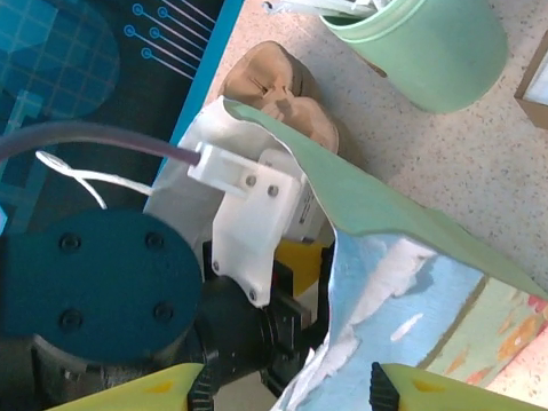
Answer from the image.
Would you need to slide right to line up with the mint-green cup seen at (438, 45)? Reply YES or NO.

YES

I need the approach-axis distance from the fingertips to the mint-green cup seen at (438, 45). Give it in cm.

31.2 centimetres

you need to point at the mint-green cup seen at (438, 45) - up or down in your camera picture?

up

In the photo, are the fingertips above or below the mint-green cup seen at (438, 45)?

below

